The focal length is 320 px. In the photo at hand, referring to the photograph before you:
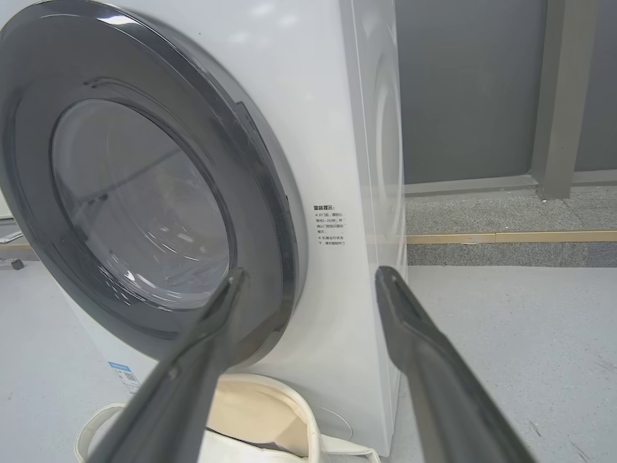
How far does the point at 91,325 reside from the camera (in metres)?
0.677

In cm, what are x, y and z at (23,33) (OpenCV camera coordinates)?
(-30.5, -21.2, 34.4)

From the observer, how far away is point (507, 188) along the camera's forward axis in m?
1.295

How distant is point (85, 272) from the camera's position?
553mm

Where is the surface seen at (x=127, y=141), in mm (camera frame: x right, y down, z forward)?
(-253, -125, 455)

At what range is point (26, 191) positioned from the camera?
0.503m

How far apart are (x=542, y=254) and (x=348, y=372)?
88.1 centimetres

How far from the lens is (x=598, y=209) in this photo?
1030mm

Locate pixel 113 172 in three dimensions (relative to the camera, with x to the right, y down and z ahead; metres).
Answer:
(-0.301, -0.091, 0.498)

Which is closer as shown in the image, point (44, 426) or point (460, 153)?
point (44, 426)

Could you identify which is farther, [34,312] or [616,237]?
[34,312]

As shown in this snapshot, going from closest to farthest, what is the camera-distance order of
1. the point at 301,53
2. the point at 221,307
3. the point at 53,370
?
1. the point at 221,307
2. the point at 301,53
3. the point at 53,370

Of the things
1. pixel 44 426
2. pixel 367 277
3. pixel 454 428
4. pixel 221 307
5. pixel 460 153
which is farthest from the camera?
pixel 460 153

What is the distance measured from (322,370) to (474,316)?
0.598 m

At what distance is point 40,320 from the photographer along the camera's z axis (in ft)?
4.324

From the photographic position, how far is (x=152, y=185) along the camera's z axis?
19.20 inches

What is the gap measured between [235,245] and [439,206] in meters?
1.099

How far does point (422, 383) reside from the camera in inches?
2.93

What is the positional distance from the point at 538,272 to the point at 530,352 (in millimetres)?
371

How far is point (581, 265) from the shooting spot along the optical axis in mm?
968

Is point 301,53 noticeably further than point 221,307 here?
Yes

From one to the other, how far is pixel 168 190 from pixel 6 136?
0.233 m

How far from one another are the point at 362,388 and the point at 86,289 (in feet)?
1.649
